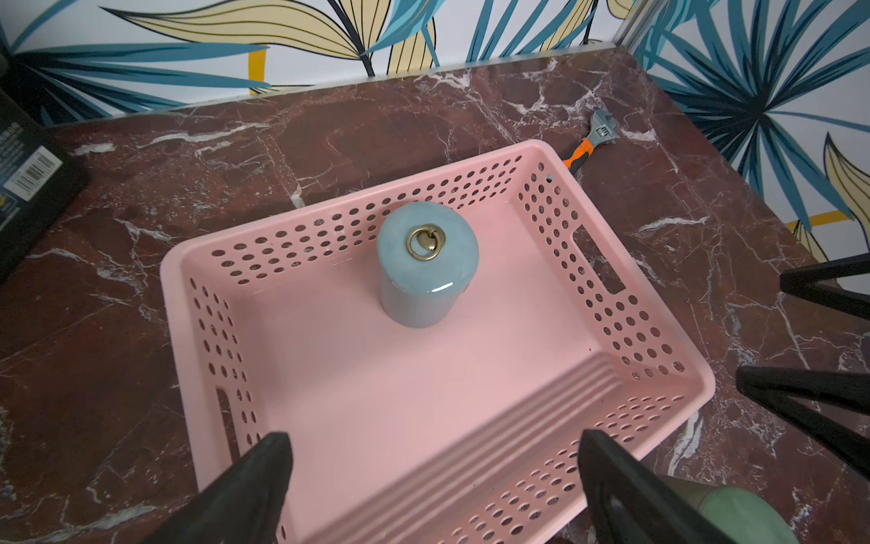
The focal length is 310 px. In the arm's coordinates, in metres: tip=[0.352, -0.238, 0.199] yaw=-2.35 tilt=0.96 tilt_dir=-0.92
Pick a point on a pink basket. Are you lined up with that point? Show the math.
Pink basket: at (436, 422)
Spot straight below the gripper: (391, 439)
Offset right in the picture ≈ 0.038 m
Offset up in the picture ≈ 0.013 m
Picture right, in the arm's axes = (cos(yaw), sin(yaw)) = (cos(-2.35), sin(-2.35)) = (-0.703, -0.711)
Picture up, in the arm's axes = (-sin(yaw), cos(yaw)) = (0.711, -0.703)
Move = offset right × picture right + offset up × picture up = 0.038 × (-0.703, -0.711) + 0.013 × (0.711, -0.703) = (-0.017, -0.036) m
Target = tip + move = (0.352, -0.238) + (-0.017, -0.036) = (0.335, -0.274) m
Length of the move = √((-0.017)² + (-0.036)²) = 0.040 m
Lined up (within 0.02 m)? 0.040 ≥ 0.02, so no
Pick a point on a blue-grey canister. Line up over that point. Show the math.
Blue-grey canister: at (427, 242)
Spot straight below the gripper: (391, 439)
Offset right in the picture ≈ 0.011 m
Offset up in the picture ≈ 0.120 m
Picture right, in the arm's axes = (cos(yaw), sin(yaw)) = (cos(-2.35), sin(-2.35)) = (-0.703, -0.711)
Picture up, in the arm's axes = (-sin(yaw), cos(yaw)) = (0.711, -0.703)
Move = offset right × picture right + offset up × picture up = 0.011 × (-0.703, -0.711) + 0.120 × (0.711, -0.703) = (0.078, -0.092) m
Target = tip + move = (0.352, -0.238) + (0.078, -0.092) = (0.430, -0.330) m
Length of the move = √(0.078² + (-0.092)²) = 0.121 m
Lined up to begin with (within 0.02 m)? 0.121 ≥ 0.02, so no
